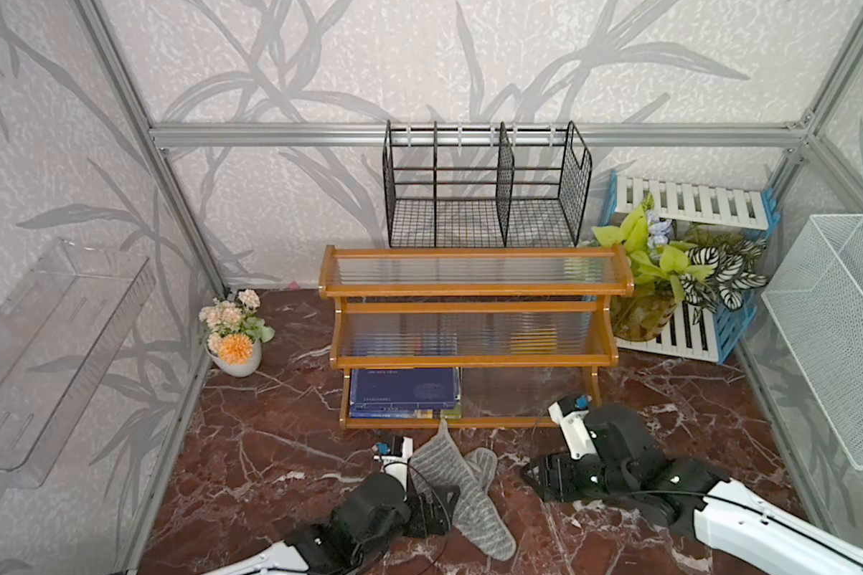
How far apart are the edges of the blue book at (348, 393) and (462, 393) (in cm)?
21.6
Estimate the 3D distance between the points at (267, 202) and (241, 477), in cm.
55.1
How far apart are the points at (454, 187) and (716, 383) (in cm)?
66.4
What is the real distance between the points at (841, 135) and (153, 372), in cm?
131.5
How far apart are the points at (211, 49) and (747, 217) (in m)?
0.98
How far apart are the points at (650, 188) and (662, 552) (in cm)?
66.1
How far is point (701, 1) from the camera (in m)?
0.82
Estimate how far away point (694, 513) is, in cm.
55.7
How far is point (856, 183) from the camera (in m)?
0.86
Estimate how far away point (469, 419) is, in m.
1.00
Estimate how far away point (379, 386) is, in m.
1.01
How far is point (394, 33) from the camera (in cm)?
85.1
